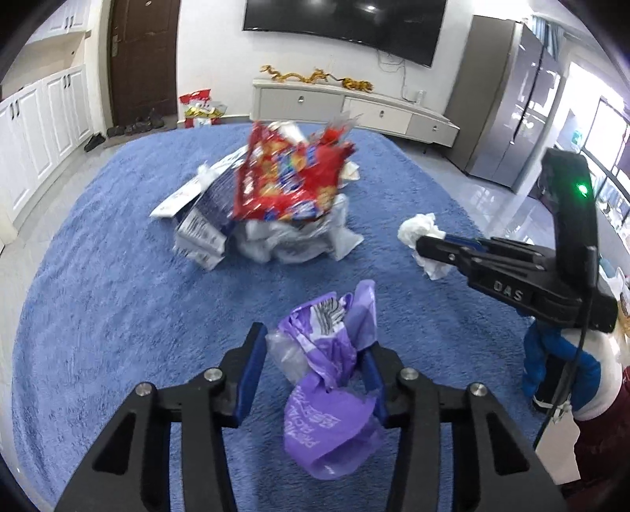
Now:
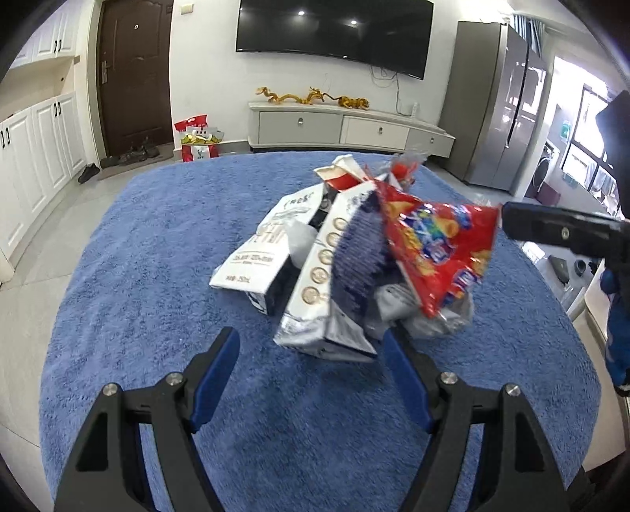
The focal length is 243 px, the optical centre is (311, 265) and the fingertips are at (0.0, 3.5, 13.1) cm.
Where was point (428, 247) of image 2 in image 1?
[284, 178]
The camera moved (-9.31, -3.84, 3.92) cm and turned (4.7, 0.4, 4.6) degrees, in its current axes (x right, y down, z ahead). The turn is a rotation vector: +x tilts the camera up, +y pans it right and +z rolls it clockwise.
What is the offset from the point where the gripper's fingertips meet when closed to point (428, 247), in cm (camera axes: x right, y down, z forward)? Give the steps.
In image 1: (284, 178)
Lens distortion: too large to triangulate
Depth by eye ≈ 12.3 cm
Right of the camera ≈ 6.5 cm
Down from the camera ≈ -1.0 cm
From the fingertips = (right, down, depth) - fingertips = (6.5, -1.0, 12.3) - (0.0, 3.5, 13.1) = (6.5, -4.5, -0.8) cm
Is that point where the fingertips would close? no
